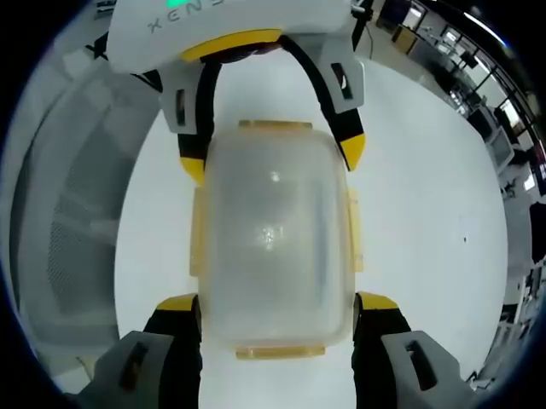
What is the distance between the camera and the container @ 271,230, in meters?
About 0.129 m
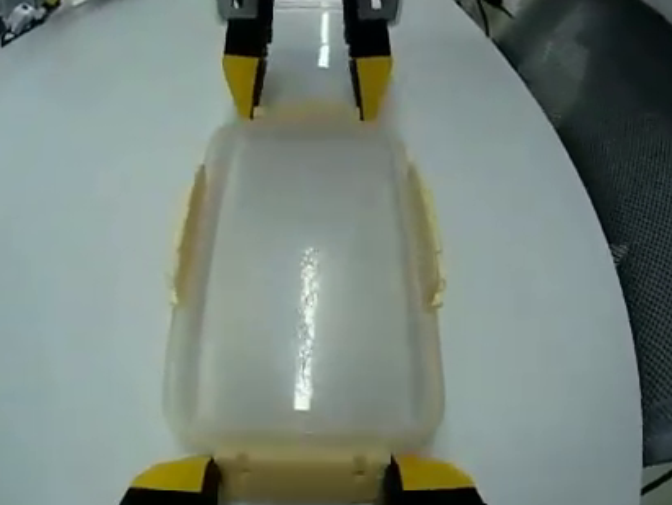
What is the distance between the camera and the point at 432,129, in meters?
About 0.211 m
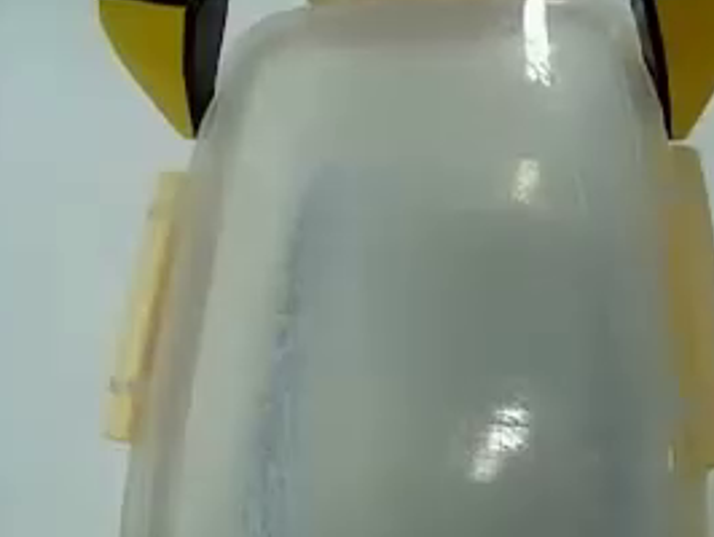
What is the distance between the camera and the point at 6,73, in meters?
About 0.334 m
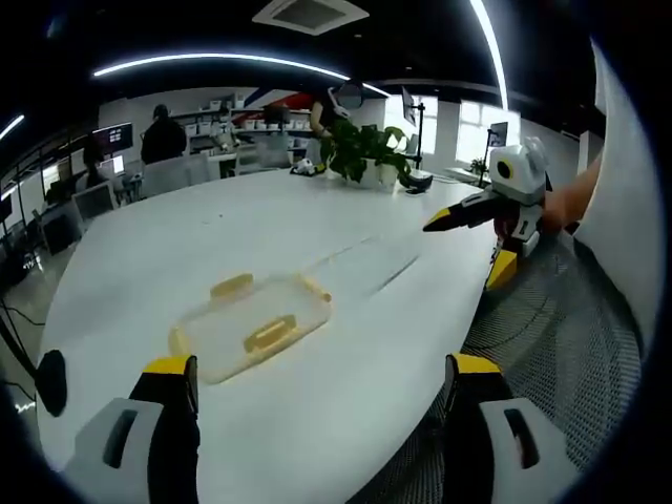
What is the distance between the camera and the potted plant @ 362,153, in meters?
About 0.768 m
